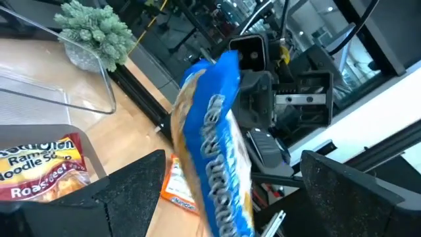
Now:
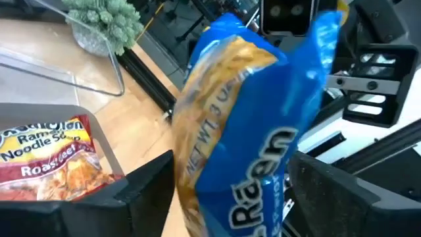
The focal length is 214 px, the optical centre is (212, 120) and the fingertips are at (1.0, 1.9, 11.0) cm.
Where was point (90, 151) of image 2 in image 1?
[81, 170]
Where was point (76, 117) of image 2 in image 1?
[68, 136]
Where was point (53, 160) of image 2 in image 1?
[44, 180]
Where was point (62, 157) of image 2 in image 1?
[52, 177]
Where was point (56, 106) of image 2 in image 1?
[47, 126]
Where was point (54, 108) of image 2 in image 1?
[46, 129]
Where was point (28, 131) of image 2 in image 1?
[19, 152]
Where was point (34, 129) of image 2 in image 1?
[25, 150]
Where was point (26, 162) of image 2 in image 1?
[16, 183]
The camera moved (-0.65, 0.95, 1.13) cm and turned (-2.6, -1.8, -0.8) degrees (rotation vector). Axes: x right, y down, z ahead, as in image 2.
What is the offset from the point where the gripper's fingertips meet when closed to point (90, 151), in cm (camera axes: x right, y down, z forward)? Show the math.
In image 1: (81, 170)
Lens distortion: small
With the camera's turn undone = (81, 170) rotated by (2.6, 1.8, 0.8) degrees = (91, 157)
Shift in y = 157 - 151 = 6 px, too small to triangulate
Depth ≈ 25.7 cm
Right of the camera ≈ -14.8 cm
Down from the camera ≈ 3.8 cm
Offset = (right, down, depth) - fingertips = (-14.8, 3.8, 25.7) - (1.0, 1.9, 11.0) = (-15.8, 1.9, 14.7) cm
Between the fingers? no
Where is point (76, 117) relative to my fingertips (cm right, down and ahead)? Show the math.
In image 1: (68, 136)
Lens distortion: small
With the camera's turn undone = (68, 136) rotated by (2.6, 1.8, 0.8) degrees = (78, 124)
Shift in y = 124 - 117 = 7 px, too small to triangulate
Depth ≈ 26.6 cm
Right of the camera ≈ -17.1 cm
Down from the camera ≈ -0.4 cm
Offset = (right, down, depth) - fingertips = (-17.1, -0.4, 26.6) - (1.0, 1.9, 11.0) = (-18.1, -2.3, 15.6) cm
Between the fingers? no
